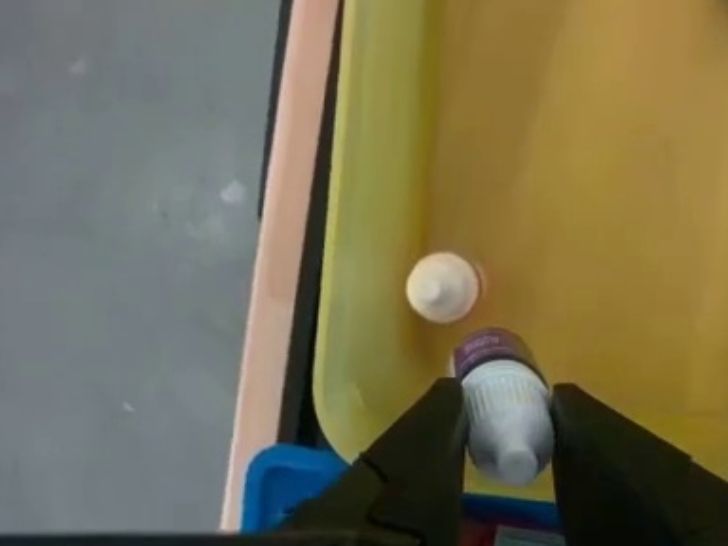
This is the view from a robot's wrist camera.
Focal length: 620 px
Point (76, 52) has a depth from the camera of 122 cm.
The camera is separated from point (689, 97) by 17 cm.
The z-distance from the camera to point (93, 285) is 121 cm.
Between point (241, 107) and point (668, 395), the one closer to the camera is point (668, 395).
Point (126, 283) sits 119 cm from the camera.
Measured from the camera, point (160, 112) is 117 cm away.
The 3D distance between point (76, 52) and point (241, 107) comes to 35 cm.
